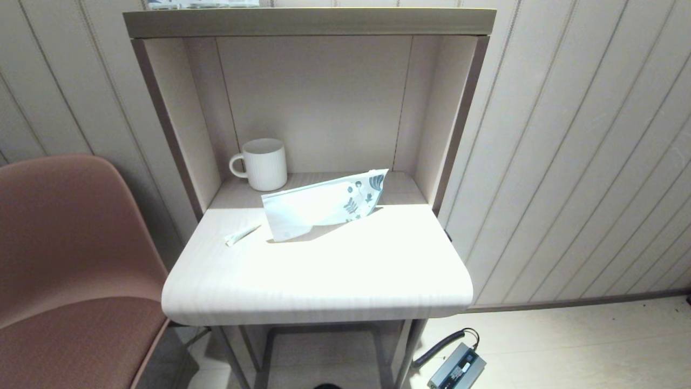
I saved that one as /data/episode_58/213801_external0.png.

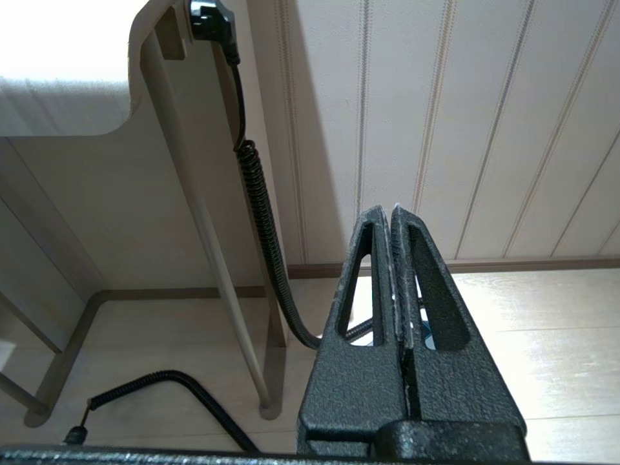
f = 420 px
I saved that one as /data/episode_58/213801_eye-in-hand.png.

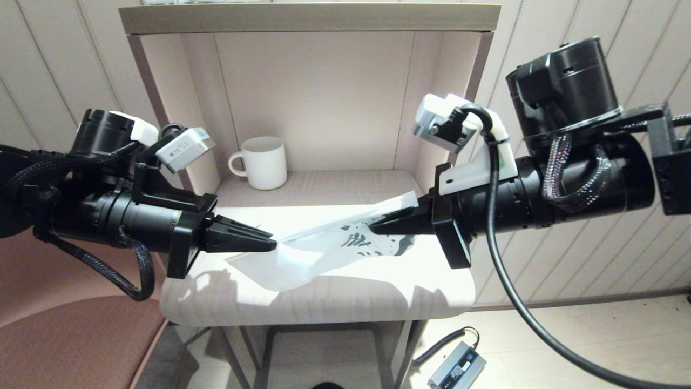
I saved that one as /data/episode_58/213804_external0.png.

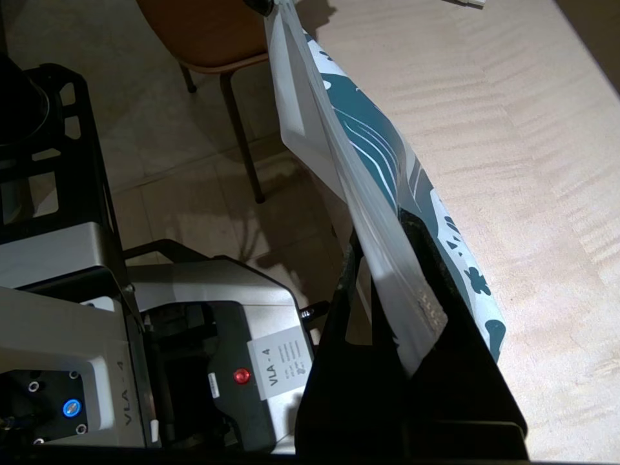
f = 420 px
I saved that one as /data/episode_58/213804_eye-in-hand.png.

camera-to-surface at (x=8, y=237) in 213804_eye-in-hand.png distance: 49 cm
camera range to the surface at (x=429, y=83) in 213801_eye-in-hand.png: 68 cm
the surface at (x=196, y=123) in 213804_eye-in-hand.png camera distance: 121 cm
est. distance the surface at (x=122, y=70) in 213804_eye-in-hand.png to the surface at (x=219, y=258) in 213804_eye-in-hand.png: 82 cm
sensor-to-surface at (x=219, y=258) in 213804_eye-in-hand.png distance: 82 cm
